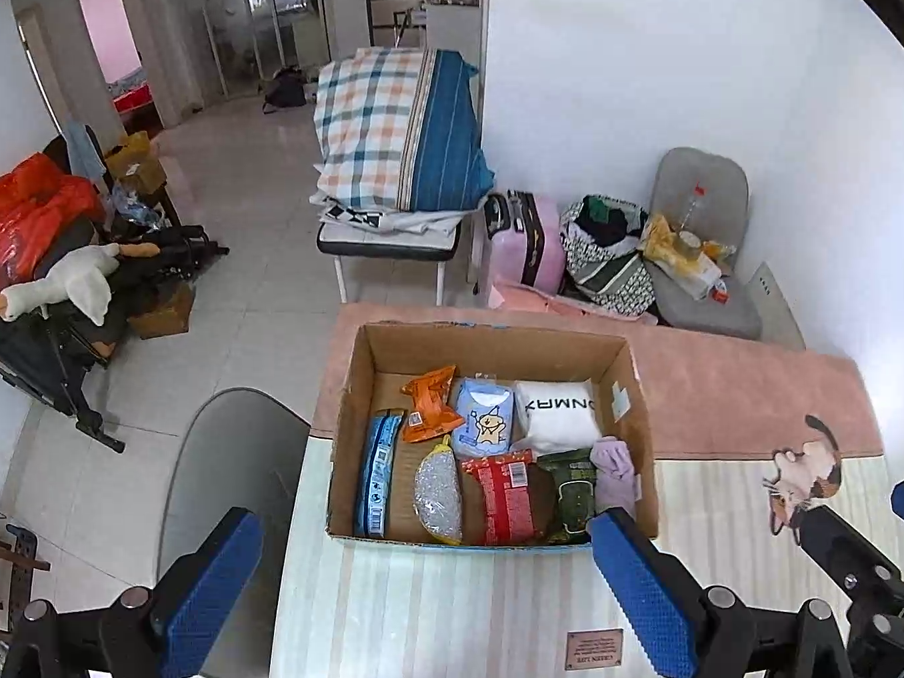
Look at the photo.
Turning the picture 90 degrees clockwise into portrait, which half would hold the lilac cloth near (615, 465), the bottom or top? Bottom.
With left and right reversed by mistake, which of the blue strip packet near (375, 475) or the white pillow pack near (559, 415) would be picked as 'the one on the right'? The blue strip packet.
